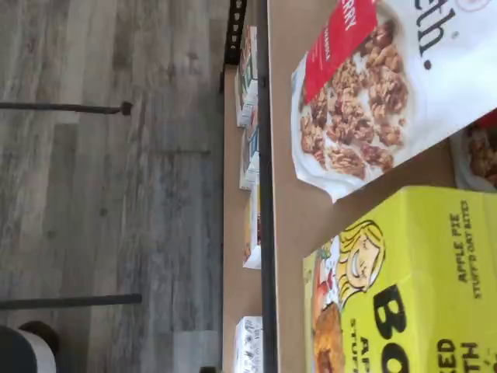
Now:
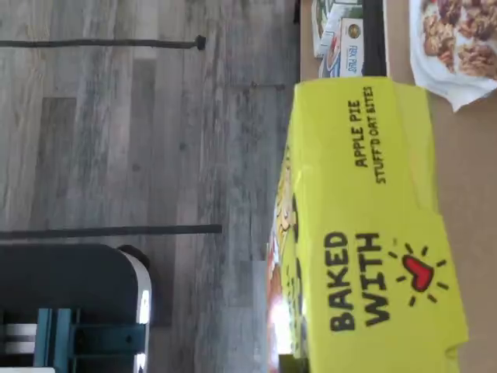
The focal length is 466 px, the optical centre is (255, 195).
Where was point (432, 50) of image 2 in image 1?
[308, 148]
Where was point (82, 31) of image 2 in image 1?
[3, 94]
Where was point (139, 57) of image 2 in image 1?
[61, 122]
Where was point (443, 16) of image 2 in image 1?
[314, 119]
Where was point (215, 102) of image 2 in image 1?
[139, 168]
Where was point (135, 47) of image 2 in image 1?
[58, 112]
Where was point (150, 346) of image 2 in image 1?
out of view
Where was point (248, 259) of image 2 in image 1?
[169, 331]
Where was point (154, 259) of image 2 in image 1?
[67, 334]
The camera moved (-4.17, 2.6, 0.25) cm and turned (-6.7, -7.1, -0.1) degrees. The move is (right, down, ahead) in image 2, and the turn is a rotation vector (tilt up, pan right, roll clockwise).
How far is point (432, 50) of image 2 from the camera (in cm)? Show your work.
In image 1: (308, 148)
Lens distortion: small
Without the rotation = (308, 148) rotated by (6.7, 7.1, 0.1) degrees = (369, 90)
Shift in x = 369 − 432 = -63 px
Pixels from centre = 369 − 255 = 114 px
Depth = (focal length × move right − pixels from centre × move ahead) ÷ shift = (466 × (-4.17) − 114 × 0.25) ÷ (-63) = (-1943.22 − 28.5) ÷ (-63) = -1971.72 ÷ (-63) = 31.3 cm
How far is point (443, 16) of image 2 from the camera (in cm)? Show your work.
In image 1: (314, 119)
Lens distortion: small
Without the rotation = (314, 119) rotated by (6.7, 7.1, 0.1) degrees = (377, 59)
Shift in x = 377 − 443 = -66 px
Pixels from centre = 377 − 255 = 122 px
Depth = (focal length × move right − pixels from centre × move ahead) ÷ shift = (466 × (-4.17) − 122 × 0.25) ÷ (-66) = (-1943.22 − 30.5) ÷ (-66) = -1973.72 ÷ (-66) = 29.9 cm
